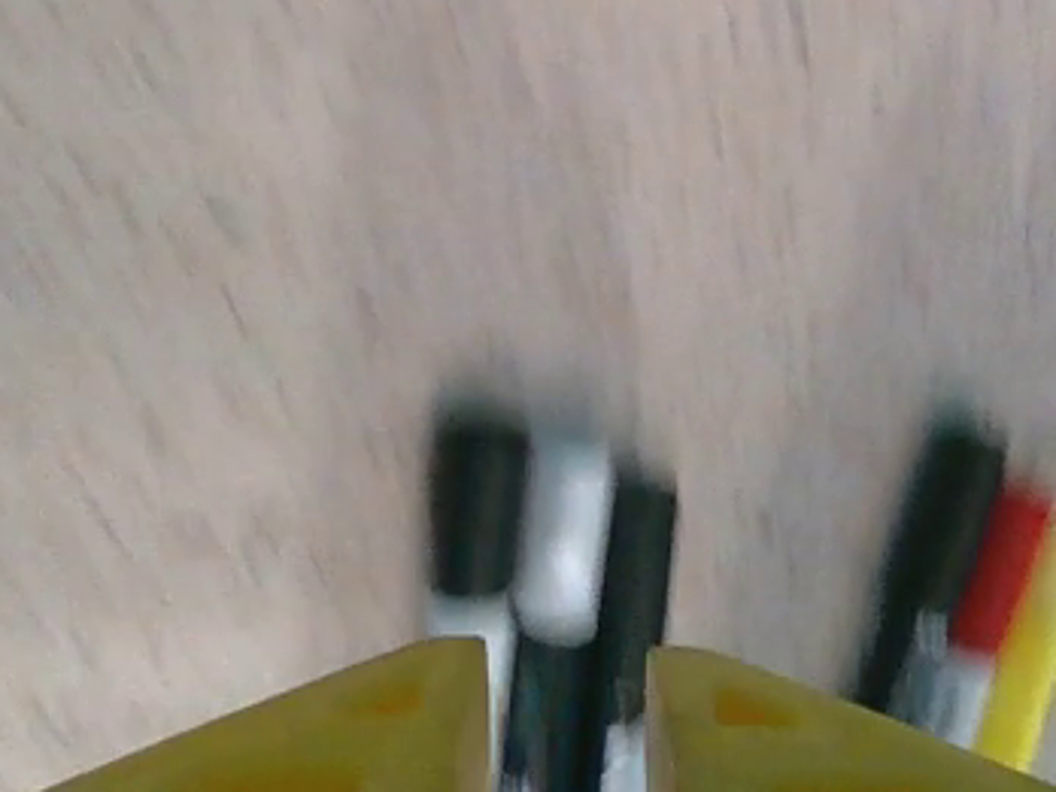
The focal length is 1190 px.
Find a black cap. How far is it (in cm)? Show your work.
Location: (474, 487)
Opposite edges: (477, 411), (477, 596)
Apparent size = 596 - 411 = 185 px
Actual size ≈ 3.1 cm
Distance from the camera = focal length · actual size / apparent size = 1190 · 3.1 / 185 = 19.9 cm
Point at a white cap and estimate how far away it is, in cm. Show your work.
Location: (568, 471)
Opposite edges: (551, 640), (575, 438)
Apparent size = √((575 - 551)² + (640 - 438)²) = 203 px
Actual size ≈ 3.5 cm
Distance from the camera = focal length · actual size / apparent size = 1190 · 3.5 / 203 = 20.5 cm
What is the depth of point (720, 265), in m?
0.222
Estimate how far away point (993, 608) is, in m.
0.246
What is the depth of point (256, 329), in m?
0.191
